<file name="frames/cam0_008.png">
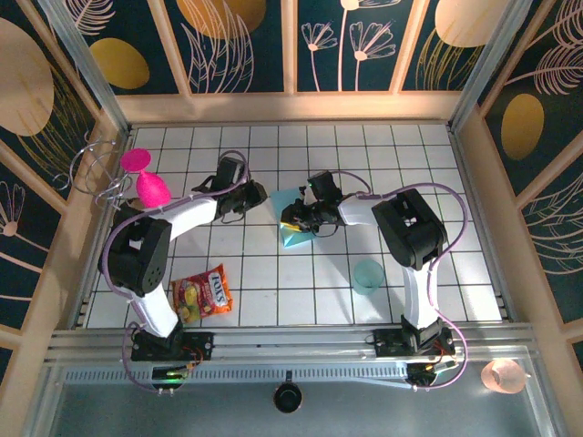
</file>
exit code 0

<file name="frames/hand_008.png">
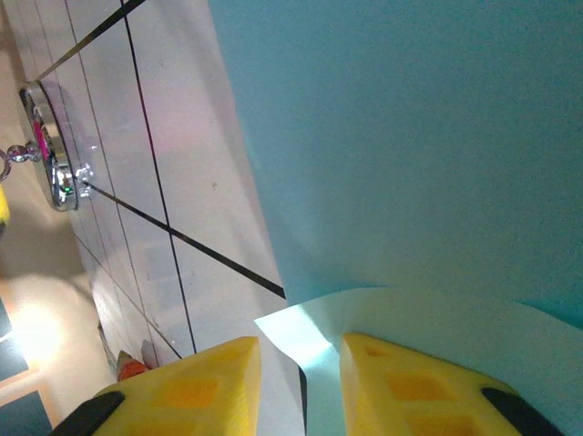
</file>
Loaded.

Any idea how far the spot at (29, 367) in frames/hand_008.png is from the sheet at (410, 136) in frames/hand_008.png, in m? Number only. 0.73
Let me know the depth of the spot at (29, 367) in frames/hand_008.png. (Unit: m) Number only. 0.58
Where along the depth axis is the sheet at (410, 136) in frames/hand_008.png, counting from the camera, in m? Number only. 0.07
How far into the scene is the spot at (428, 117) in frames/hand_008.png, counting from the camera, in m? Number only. 0.06
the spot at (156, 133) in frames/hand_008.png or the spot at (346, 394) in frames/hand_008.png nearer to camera spot at (346, 394) in frames/hand_008.png
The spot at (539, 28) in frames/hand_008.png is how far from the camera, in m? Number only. 0.05
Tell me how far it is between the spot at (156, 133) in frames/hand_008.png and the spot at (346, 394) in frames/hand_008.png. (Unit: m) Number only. 0.13
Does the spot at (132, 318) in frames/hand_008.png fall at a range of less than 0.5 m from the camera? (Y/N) Y
